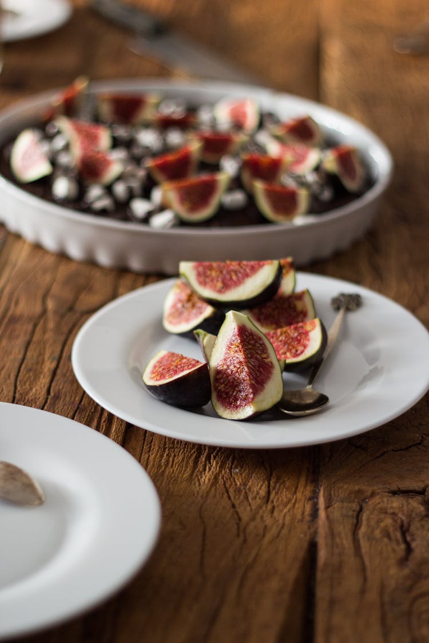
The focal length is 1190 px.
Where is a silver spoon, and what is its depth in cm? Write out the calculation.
Location: (308, 392)
Endpoints: (295, 416), (352, 294)
Size in the image = √((352 − 295)² + (416 − 294)²) = 135 px
Physical size ≈ 7.4 cm
Distance = focal length × physical size / size in the image = 1190 × 7.4 / 135 = 65.2 cm
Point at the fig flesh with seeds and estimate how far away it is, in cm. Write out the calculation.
Location: (243, 370)
Endpoints: (236, 310), (247, 418)
Size in the image = √((247 − 236)² + (418 − 310)²) = 109 px
Physical size ≈ 5.9 cm
Distance = focal length × physical size / size in the image = 1190 × 5.9 / 109 = 64.4 cm
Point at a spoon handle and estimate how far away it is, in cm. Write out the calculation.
Location: (329, 343)
Endpoints: (309, 386), (346, 303)
Size in the image = √((346 − 309)² + (386 − 303)²) = 91 px
Physical size ≈ 5.5 cm
Distance = focal length × physical size / size in the image = 1190 × 5.5 / 91 = 71.9 cm
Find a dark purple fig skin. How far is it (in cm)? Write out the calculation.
Location: (185, 389)
Endpoints: (153, 395), (211, 384)
Size in the image = √((211 − 153)² + (395 − 384)²) = 59 px
Physical size ≈ 3.2 cm
Distance = focal length × physical size / size in the image = 1190 × 3.2 / 59 = 64.5 cm
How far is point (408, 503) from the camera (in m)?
0.609
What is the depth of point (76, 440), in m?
0.590
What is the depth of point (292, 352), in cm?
68.4
